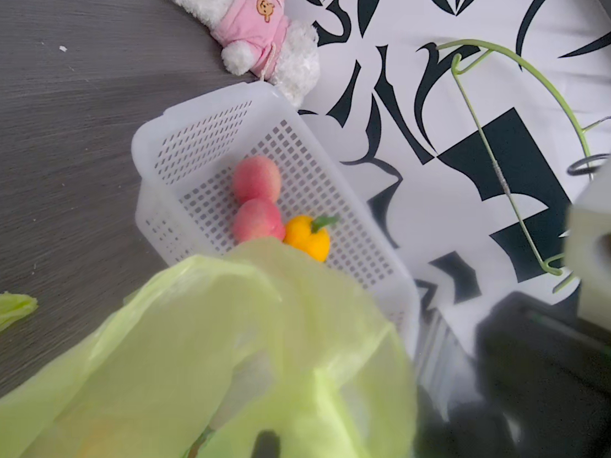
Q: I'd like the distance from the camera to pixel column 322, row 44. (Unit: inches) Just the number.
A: 29.2
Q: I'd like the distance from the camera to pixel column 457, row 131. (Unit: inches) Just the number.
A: 26.9
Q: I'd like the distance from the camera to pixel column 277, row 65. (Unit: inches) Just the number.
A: 25.5
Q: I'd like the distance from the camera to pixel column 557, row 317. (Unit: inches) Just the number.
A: 5.5
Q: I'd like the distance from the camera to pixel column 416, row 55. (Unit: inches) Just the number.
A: 26.6
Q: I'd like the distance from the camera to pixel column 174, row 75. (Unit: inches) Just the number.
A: 20.2
